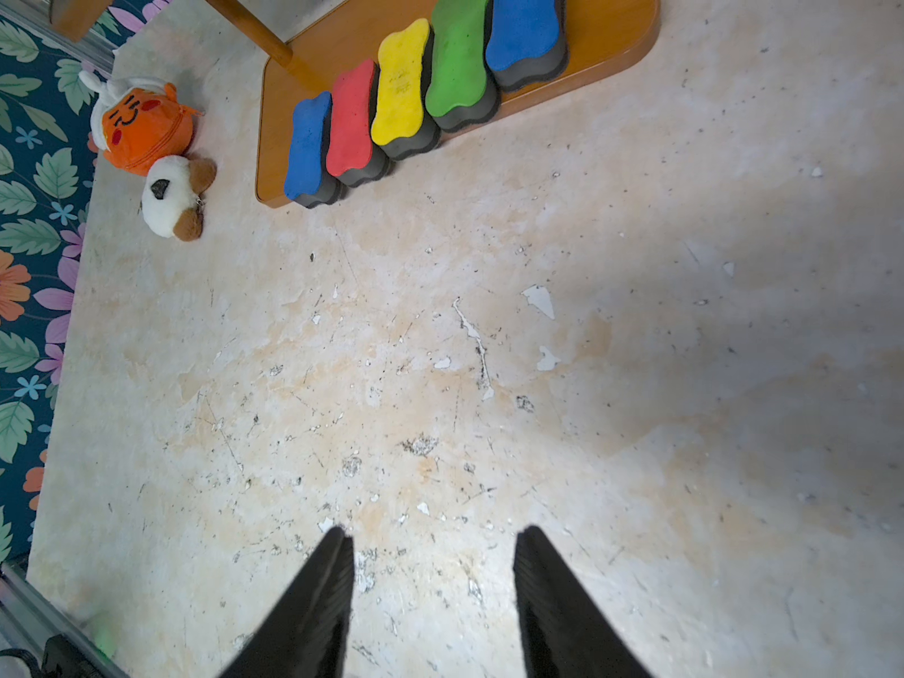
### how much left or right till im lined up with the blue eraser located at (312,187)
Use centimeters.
7.5 to the left

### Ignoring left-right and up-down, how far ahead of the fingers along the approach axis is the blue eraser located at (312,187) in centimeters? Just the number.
20.3

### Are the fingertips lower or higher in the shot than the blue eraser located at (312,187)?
lower

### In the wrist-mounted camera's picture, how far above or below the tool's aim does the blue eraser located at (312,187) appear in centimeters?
5.5 up

